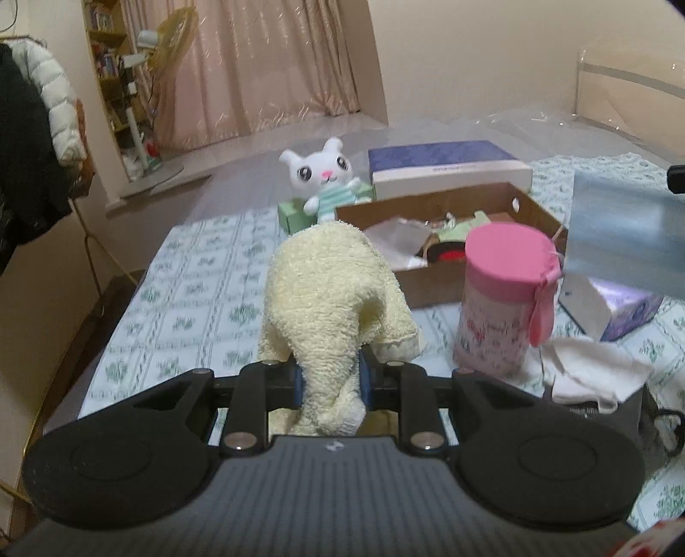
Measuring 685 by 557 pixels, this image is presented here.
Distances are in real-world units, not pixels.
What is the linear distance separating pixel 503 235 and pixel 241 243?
496 mm

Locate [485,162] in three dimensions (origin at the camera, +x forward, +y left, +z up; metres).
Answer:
(0.630, -0.338, 0.243)

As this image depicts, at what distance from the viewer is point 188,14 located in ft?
3.600

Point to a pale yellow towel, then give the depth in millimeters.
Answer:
(338,308), 123 millimeters

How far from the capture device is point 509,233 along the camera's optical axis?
0.898 feet

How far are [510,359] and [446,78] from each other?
142.4 centimetres

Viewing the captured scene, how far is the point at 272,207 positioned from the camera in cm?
75.0

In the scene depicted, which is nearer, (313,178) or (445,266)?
(445,266)

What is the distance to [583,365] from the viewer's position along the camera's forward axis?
10.20 inches

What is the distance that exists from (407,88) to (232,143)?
110.3cm

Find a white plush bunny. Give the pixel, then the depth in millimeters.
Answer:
(323, 175), 561 millimeters

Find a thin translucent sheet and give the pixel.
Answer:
[625,231]

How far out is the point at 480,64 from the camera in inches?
47.16

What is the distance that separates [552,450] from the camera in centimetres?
4.6

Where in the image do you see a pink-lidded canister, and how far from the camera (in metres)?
(501, 295), 0.242 metres

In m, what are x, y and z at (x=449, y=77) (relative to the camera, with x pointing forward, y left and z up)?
(1.235, -0.541, 0.914)

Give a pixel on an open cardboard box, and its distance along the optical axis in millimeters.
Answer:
(433, 205), 547 millimeters

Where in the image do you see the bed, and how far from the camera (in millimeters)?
(193,274), 553 millimeters

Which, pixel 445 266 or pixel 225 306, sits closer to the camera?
pixel 445 266

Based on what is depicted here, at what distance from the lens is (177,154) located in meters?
1.945

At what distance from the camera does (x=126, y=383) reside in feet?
1.150

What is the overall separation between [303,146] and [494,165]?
2.743 feet

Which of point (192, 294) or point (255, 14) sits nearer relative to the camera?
point (192, 294)
